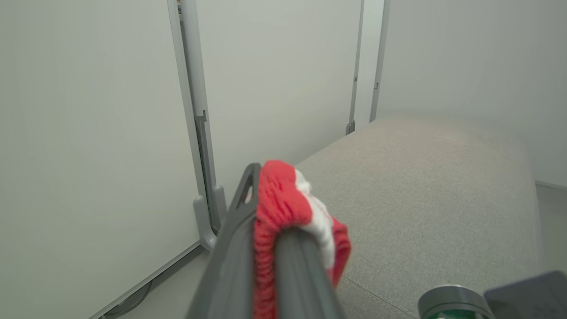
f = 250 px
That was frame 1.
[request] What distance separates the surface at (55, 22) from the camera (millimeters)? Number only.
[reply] 394
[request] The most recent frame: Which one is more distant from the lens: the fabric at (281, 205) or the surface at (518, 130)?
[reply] surface at (518, 130)
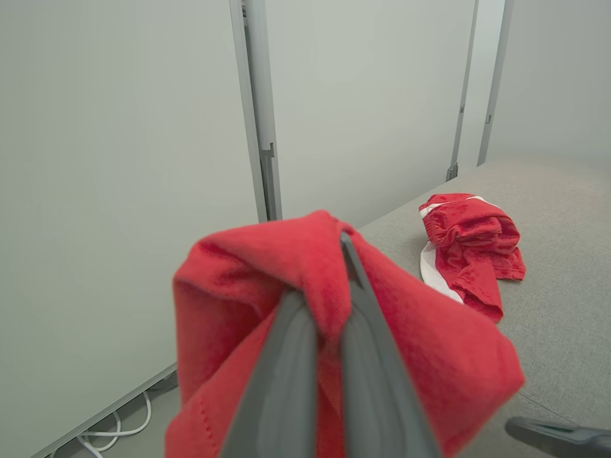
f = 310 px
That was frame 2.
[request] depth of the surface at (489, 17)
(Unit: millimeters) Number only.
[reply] 1133
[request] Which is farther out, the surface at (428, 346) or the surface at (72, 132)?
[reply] surface at (72, 132)
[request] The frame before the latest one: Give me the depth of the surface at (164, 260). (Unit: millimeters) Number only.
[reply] 719
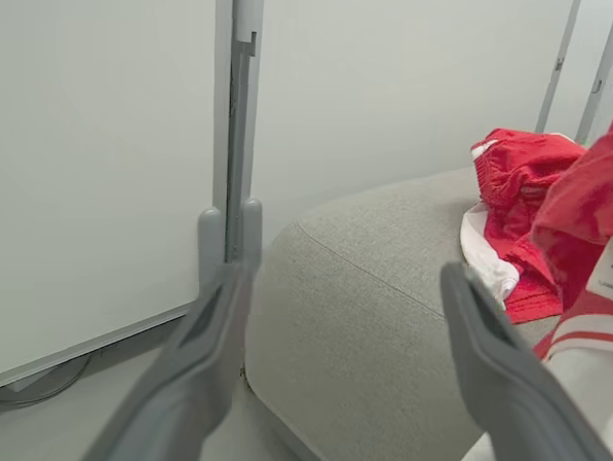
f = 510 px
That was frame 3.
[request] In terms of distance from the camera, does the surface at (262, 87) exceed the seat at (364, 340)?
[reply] yes
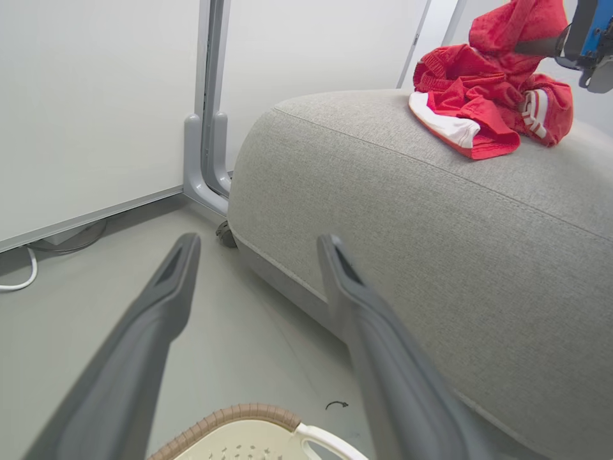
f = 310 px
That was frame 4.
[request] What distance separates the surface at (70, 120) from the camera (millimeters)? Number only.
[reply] 433
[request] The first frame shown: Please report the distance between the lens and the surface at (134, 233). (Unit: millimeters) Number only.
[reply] 621
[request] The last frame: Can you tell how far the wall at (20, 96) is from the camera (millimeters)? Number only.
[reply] 367
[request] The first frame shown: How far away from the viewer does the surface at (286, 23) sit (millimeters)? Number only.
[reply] 879
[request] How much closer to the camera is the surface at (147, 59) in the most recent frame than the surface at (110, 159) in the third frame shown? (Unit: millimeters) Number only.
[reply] 173
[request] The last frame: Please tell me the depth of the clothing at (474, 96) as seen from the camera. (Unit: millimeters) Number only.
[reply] 390
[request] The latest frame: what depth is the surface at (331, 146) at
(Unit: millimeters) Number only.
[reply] 381
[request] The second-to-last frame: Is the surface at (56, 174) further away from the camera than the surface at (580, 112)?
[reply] no
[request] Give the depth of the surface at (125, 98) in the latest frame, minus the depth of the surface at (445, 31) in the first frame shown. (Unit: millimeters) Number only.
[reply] -642
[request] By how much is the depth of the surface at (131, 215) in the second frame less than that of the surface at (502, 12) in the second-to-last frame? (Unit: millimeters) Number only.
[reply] 547
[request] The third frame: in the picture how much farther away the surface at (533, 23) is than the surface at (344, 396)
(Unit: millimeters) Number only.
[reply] 739
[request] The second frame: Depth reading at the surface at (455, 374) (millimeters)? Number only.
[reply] 89
